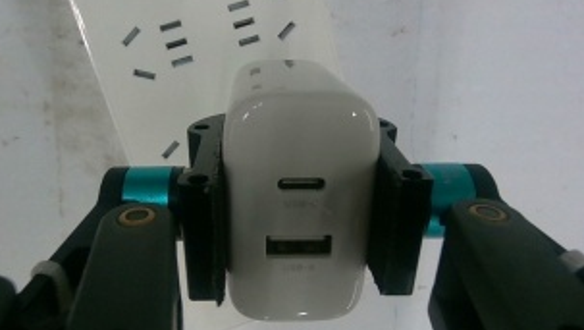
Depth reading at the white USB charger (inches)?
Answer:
Approximately 2.8 inches.
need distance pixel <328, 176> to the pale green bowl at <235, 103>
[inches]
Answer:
I can't see the pale green bowl here.
